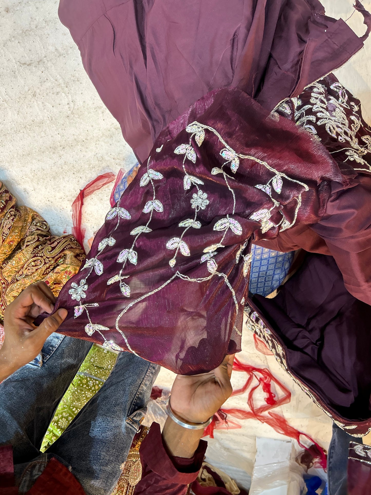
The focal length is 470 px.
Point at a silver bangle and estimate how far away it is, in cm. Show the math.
Pixel: (182, 422)
Opposite edges: (166, 410), (205, 427)
Size in the image = √((205 − 166)² + (427 − 410)²) = 43 px
True size ≈ 6.6 cm
Depth = focal length × true size / size in the image = 470 × 6.6 / 43 = 72.1 cm
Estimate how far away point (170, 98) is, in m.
0.79
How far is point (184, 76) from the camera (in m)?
0.76
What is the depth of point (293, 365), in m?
0.87
